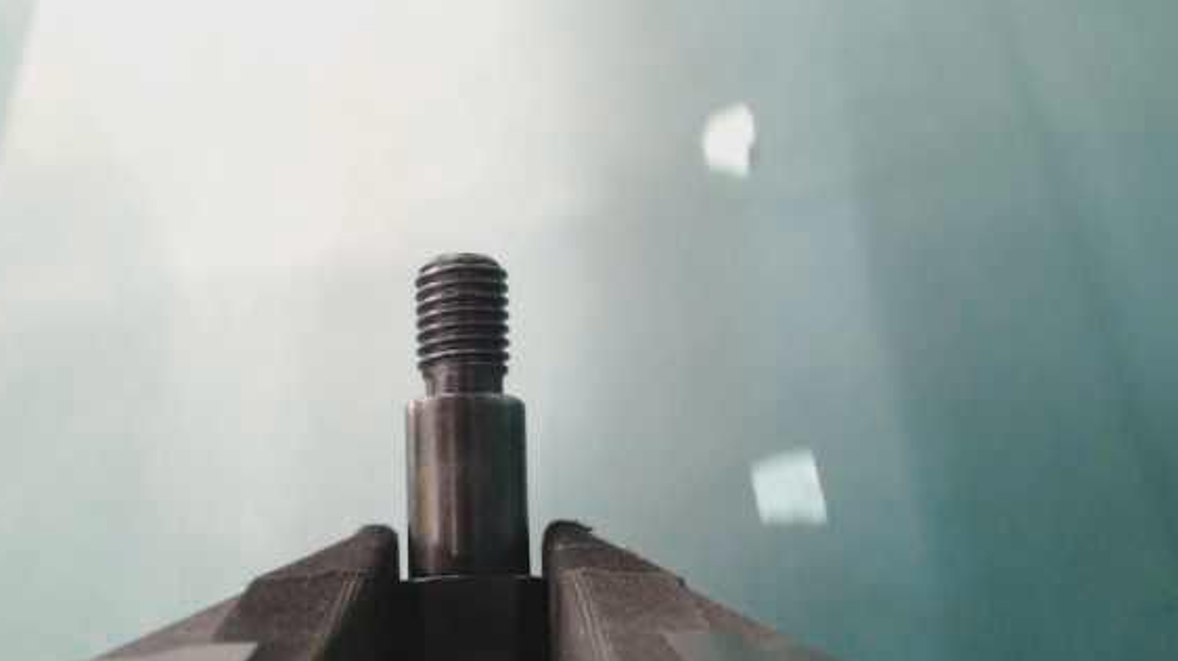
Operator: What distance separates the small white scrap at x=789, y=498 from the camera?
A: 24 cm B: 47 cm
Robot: A
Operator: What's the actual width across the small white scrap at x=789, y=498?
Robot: 1 cm
